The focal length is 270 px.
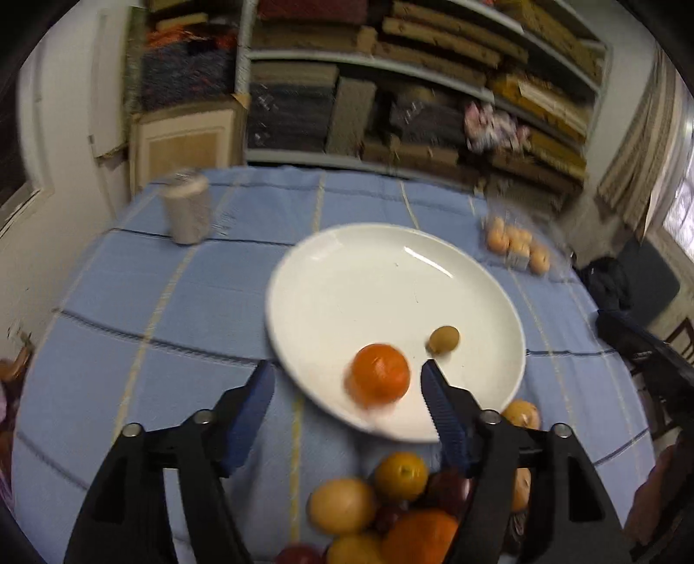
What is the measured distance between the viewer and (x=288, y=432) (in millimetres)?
181

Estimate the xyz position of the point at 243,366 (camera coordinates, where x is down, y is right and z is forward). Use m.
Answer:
(0.061, -0.090, 0.211)

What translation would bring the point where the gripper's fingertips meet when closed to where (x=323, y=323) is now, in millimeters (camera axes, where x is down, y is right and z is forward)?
(-8, -23, 118)

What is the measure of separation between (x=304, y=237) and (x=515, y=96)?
4.190 ft

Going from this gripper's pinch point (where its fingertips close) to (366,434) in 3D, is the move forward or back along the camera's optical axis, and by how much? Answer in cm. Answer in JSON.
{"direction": "forward", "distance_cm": 5.9}

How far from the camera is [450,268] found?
31.8 cm

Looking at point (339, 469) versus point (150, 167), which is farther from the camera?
point (150, 167)

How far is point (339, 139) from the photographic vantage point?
1.11m

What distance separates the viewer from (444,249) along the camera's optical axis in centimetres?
32.3

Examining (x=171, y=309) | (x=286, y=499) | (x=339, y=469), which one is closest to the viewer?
(x=286, y=499)

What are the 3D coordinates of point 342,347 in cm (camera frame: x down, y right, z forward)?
(4.6, -0.5, 23.6)

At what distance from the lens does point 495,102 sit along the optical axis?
89.0 cm

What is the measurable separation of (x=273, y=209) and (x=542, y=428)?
457mm

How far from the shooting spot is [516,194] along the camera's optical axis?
1143mm

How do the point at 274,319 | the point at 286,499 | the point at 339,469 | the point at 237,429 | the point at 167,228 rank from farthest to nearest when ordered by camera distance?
1. the point at 167,228
2. the point at 274,319
3. the point at 339,469
4. the point at 286,499
5. the point at 237,429

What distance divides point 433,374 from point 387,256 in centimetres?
23.5

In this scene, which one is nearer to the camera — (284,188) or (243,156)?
(284,188)

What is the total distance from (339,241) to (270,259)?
0.280 feet

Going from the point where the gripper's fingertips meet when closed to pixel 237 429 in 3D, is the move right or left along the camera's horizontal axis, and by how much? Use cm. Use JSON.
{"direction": "left", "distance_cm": 3.2}

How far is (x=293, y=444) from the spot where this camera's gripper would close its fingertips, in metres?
0.10

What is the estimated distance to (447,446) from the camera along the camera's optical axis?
0.250 ft

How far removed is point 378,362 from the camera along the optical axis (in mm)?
181

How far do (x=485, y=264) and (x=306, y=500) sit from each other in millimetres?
382

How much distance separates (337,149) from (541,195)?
1.14m

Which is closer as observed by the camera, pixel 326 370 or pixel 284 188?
pixel 326 370

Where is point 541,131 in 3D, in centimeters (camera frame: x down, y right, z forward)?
(-88.2, 103.7, 94.4)

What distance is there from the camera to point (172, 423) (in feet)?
0.53
